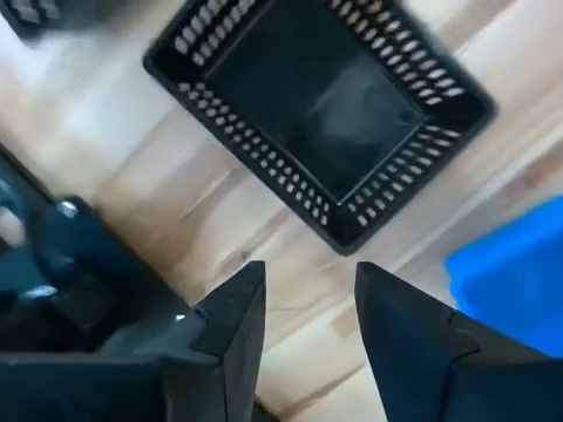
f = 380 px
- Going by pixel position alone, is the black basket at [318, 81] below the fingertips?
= no
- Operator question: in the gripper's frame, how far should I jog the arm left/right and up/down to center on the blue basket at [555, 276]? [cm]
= right by 17.9; down by 7.4
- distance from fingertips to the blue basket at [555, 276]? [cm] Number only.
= 23.7
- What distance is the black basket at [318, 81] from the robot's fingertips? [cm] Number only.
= 17.5
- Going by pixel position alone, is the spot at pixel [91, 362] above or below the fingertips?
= below
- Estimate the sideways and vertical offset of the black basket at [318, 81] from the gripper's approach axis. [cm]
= right by 1.2; up by 5.3
